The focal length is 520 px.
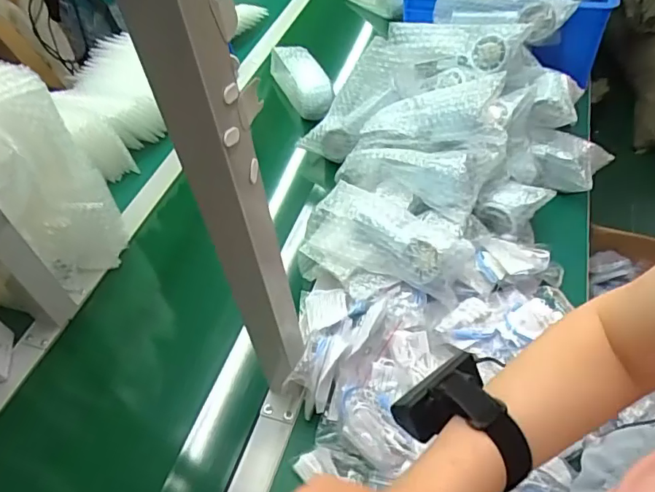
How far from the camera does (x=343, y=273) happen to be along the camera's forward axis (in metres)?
0.64

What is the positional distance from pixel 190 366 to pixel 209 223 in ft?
2.56

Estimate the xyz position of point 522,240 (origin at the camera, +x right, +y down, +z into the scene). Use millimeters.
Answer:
(263, -7, 700)

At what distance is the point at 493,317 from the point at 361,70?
42.0 centimetres

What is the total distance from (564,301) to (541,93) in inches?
11.80

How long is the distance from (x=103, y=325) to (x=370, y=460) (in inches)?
18.24

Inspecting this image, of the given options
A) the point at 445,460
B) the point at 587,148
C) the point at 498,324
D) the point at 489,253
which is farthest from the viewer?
the point at 587,148

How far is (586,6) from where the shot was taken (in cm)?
77.6

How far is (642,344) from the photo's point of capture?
0.30 m

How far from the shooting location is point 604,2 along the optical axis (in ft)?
2.56

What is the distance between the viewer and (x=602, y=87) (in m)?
1.86

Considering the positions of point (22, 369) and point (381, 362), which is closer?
point (381, 362)

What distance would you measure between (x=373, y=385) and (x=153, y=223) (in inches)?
23.59

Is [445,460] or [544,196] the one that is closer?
[445,460]

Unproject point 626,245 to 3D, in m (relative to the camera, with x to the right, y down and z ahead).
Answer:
(0.653, -0.001, 1.134)

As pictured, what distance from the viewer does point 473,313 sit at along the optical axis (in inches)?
23.36

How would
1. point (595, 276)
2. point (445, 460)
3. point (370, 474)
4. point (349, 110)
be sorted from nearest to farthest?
1. point (445, 460)
2. point (370, 474)
3. point (349, 110)
4. point (595, 276)

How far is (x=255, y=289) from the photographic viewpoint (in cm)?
44.6

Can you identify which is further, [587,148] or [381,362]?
[587,148]

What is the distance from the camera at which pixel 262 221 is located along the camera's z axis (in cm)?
40.7

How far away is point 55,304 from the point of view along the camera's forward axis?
2.178 feet

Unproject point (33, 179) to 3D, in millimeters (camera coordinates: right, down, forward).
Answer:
(-357, -80, 631)

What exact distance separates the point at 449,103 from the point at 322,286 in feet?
0.96
